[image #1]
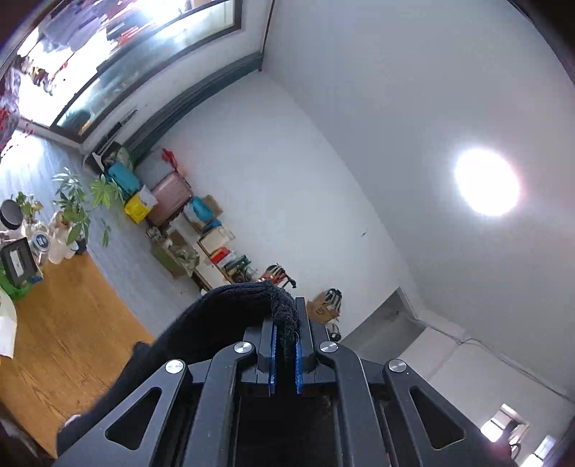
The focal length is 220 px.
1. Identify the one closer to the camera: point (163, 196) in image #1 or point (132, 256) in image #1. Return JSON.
{"estimate": "point (132, 256) in image #1"}
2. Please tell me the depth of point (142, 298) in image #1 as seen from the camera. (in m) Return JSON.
{"estimate_m": 1.46}
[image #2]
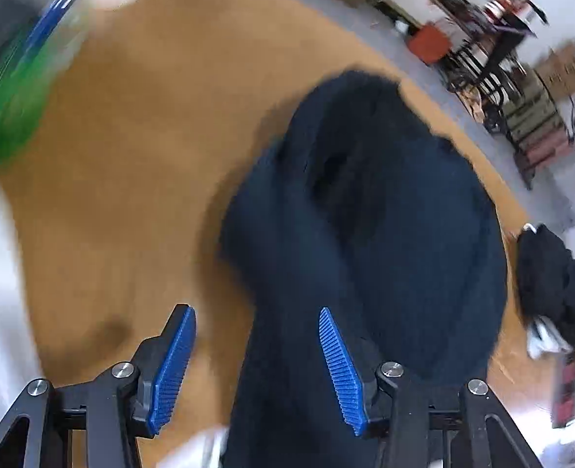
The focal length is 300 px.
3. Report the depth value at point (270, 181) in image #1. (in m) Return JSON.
{"estimate_m": 2.72}
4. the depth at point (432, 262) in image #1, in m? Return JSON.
{"estimate_m": 2.59}
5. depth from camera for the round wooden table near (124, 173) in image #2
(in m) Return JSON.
{"estimate_m": 0.18}
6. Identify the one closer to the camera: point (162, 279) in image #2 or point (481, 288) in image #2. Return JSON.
{"estimate": "point (162, 279) in image #2"}
